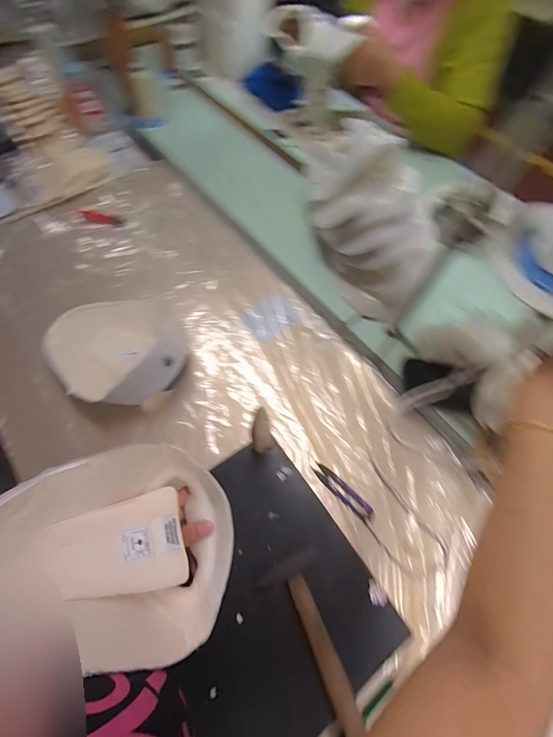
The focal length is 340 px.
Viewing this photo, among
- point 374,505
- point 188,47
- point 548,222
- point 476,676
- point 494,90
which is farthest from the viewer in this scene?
point 188,47

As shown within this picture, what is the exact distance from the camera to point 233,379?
0.563 meters

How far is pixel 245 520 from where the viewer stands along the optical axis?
46.2 centimetres

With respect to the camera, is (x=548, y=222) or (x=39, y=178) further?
(x=39, y=178)

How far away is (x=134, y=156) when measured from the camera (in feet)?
2.656

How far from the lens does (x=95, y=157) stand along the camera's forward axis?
776mm

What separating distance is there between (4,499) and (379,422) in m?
0.455

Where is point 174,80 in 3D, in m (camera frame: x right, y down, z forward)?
(-0.258, -0.733, 0.869)

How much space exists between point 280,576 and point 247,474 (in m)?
0.134

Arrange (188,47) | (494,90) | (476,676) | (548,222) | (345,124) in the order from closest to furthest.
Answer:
(476,676) → (548,222) → (345,124) → (494,90) → (188,47)

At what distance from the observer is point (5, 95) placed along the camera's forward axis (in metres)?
0.882

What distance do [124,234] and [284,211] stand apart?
524 mm

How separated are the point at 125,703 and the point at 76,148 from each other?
100.1 centimetres

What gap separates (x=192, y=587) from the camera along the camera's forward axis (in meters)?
0.367

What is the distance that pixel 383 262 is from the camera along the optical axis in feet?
1.772

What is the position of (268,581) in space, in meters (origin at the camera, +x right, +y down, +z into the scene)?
(-0.009, 0.253, 0.406)

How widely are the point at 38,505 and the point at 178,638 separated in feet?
0.565

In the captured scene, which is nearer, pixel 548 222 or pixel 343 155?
pixel 548 222

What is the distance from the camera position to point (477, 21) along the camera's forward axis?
0.657 m

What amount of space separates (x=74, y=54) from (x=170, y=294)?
949mm

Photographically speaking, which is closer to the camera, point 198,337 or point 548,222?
point 548,222

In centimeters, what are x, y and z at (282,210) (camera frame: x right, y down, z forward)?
(1.8, -48.0, 104.0)

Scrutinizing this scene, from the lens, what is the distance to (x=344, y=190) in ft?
1.837
